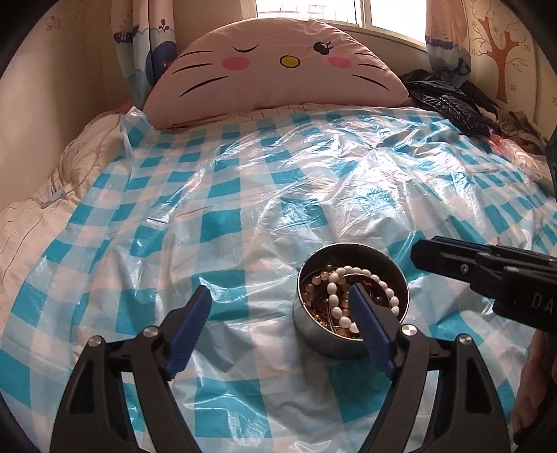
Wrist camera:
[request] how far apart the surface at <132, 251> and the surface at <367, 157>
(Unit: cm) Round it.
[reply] 44
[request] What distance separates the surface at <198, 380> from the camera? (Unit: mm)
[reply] 139
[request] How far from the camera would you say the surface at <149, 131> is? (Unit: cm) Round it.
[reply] 54
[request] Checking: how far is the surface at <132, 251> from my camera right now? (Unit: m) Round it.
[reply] 0.24
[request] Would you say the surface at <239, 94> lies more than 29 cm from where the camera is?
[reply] Yep
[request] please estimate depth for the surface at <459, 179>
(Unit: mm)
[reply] 296
